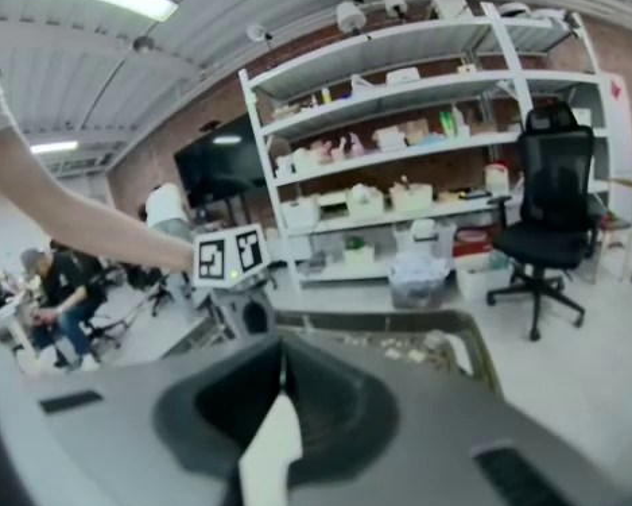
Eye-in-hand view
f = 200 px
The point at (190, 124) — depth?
~216 cm
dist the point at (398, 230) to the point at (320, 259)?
~75 cm
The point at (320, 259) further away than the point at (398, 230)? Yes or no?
yes
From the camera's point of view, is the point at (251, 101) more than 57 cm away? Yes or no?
yes
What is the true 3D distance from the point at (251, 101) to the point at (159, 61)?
~148 cm
